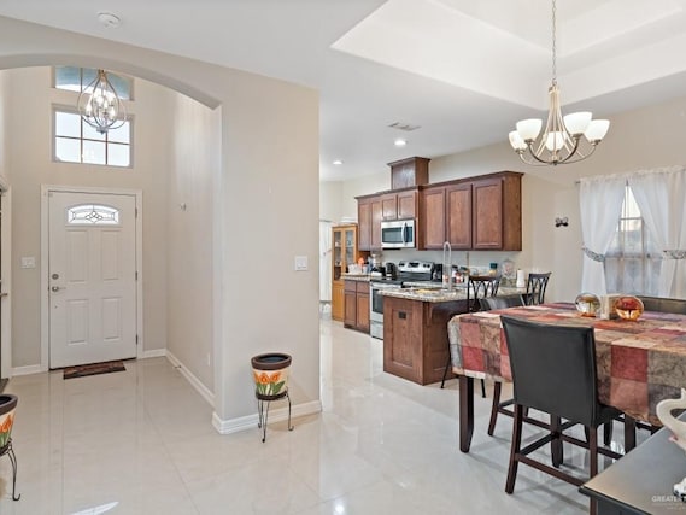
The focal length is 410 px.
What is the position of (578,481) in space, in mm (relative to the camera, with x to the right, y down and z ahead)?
(1161, 1108, 2060)

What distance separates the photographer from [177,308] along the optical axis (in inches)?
190

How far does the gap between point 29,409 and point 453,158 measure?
19.0 ft

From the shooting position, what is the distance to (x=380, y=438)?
3.00m

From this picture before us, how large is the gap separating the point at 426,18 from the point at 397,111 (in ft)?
3.61

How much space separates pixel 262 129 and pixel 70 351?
3.64 m

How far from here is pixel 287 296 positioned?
3369 mm

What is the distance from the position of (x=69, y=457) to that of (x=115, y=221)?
3.08 metres

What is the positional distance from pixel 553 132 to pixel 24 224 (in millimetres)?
5245

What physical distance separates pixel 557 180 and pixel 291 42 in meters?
3.55

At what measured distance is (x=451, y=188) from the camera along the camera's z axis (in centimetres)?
575

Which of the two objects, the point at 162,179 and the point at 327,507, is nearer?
the point at 327,507

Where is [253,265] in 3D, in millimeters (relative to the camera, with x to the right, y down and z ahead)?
(-698, 66, 3208)

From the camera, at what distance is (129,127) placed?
5.15 meters

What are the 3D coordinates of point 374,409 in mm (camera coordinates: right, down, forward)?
(269, 1309, 3559)

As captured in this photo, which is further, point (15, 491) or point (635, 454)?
point (15, 491)

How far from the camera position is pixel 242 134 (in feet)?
10.3

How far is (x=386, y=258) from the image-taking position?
7.59 meters

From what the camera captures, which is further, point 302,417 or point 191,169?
point 191,169

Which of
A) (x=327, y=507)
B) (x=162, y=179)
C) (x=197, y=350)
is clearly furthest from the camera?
(x=162, y=179)

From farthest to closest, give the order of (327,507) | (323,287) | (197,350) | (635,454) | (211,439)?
(323,287)
(197,350)
(211,439)
(327,507)
(635,454)

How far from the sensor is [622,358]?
6.47 ft

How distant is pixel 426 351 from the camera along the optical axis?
422 centimetres
